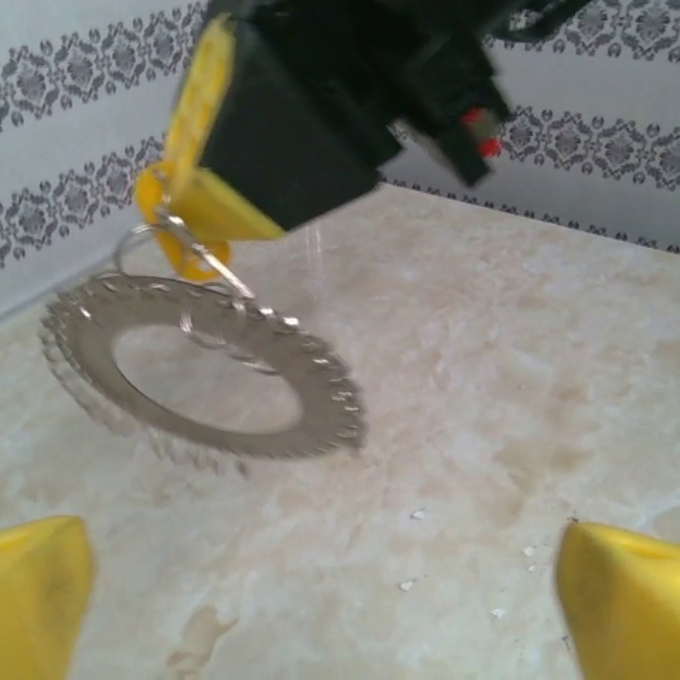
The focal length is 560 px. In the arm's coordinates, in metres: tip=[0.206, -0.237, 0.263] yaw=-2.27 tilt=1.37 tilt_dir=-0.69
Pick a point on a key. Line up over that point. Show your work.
Key: pixel (166, 213)
Where the gripper would land: below the picture
Error right in the picture ≈ -0.049 m
Error up in the picture ≈ 0.111 m
Picture right, in the arm's axes = (cos(yaw), sin(yaw)) = (cos(-2.27), sin(-2.27)) = (-0.644, -0.765)
Picture up, in the arm's axes = (-sin(yaw), cos(yaw)) = (0.765, -0.644)
Move = error right · picture right + error up · picture up = -0.049 · (-0.644, -0.765) + 0.111 · (0.765, -0.644) = (0.116, -0.034) m
New position = tip + move = (0.206, -0.237) + (0.116, -0.034) = (0.322, -0.271) m
Length of the move = √(0.116² + (-0.034)²) = 0.121 m
Lined up to begin with (within 0.02 m)? 0.121 ≥ 0.02, so no
